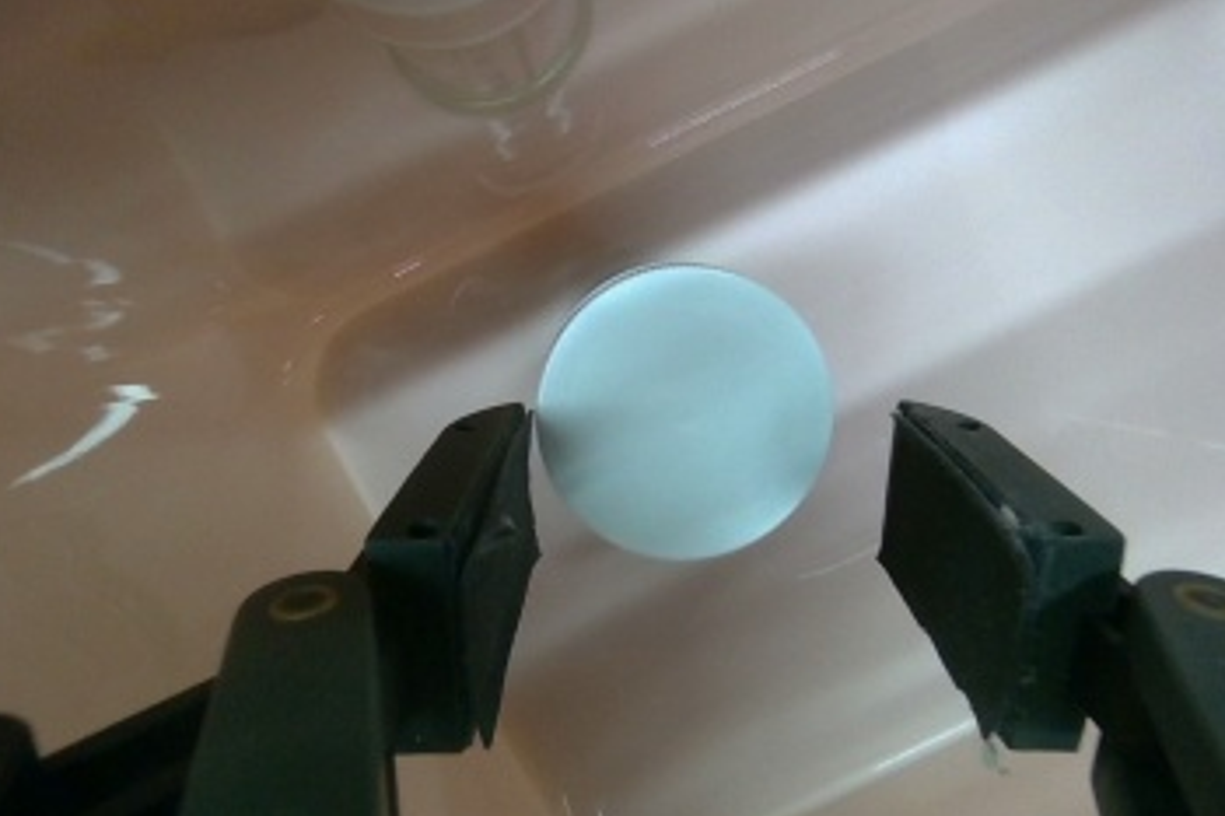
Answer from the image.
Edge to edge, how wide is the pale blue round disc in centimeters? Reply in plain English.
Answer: A gripper closing on the pale blue round disc needs an opening of about 3.5cm.
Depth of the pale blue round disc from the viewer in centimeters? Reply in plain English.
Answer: The pale blue round disc has a depth from the camera of 9.1cm.
